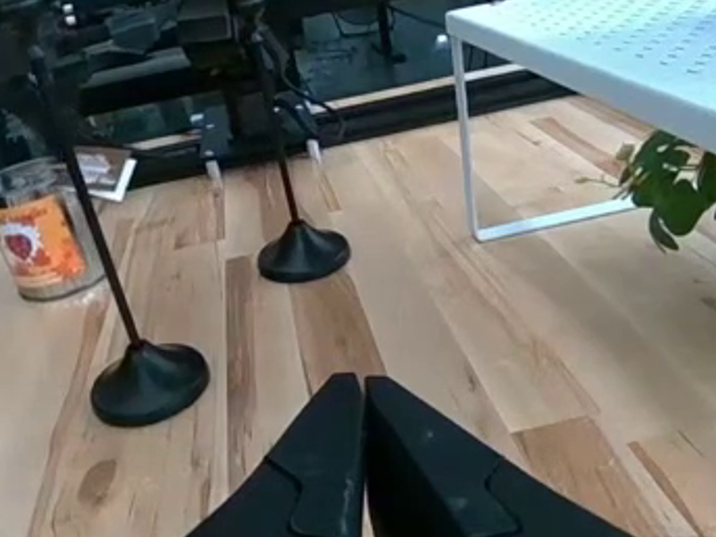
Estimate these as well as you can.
the surface at (413,325) vs the surface at (525,103) nearer - the surface at (413,325)
the white rack at (710,86) camera distance - 0.229 metres
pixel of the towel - towel not found
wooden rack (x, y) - no wooden rack in this image
camera-to-surface at (417,411) distance - 0.089 metres
pixel of the tape measure - no tape measure visible
